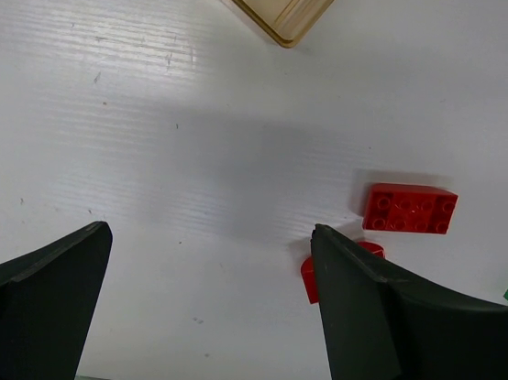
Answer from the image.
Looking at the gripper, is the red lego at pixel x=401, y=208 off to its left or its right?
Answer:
The answer is right.
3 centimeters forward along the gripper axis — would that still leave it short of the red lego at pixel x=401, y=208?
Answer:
yes
